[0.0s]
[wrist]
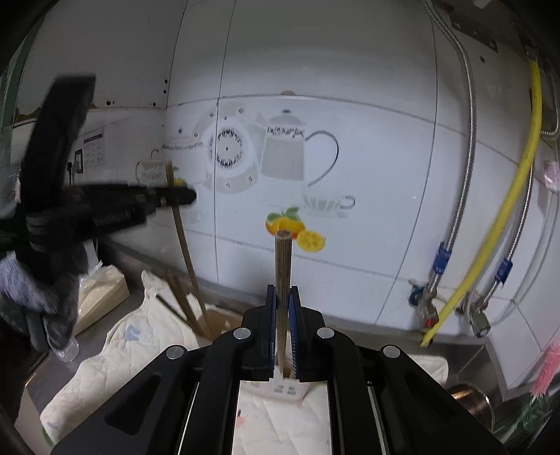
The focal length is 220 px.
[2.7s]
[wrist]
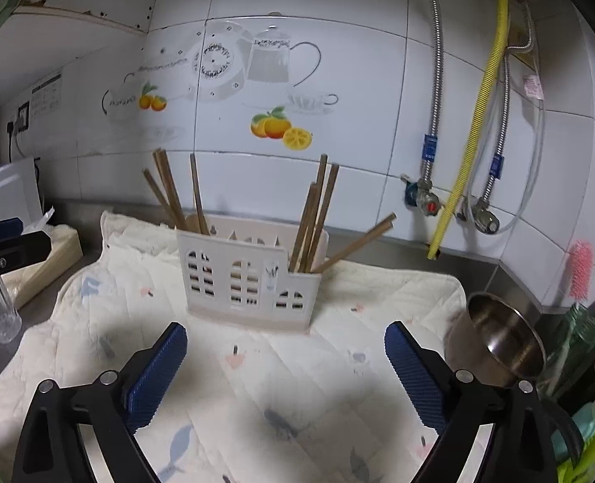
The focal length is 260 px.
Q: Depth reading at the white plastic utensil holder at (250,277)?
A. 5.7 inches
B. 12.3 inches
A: B. 12.3 inches
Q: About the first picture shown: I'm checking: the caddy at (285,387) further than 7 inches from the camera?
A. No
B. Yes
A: B. Yes
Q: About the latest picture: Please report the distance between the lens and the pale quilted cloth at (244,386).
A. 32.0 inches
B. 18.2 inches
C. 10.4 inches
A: C. 10.4 inches
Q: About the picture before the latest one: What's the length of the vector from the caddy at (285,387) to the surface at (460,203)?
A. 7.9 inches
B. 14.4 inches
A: B. 14.4 inches
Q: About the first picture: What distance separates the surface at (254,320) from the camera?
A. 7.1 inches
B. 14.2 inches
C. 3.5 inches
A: C. 3.5 inches
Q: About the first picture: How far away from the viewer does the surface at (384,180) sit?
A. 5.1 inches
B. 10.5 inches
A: B. 10.5 inches
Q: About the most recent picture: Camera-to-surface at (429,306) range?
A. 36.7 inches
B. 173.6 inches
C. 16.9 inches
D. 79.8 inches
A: C. 16.9 inches
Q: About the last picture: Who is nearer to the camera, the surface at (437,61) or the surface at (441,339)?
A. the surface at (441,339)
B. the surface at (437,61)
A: B. the surface at (437,61)
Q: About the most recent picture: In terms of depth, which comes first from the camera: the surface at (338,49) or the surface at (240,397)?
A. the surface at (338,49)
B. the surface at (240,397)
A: B. the surface at (240,397)
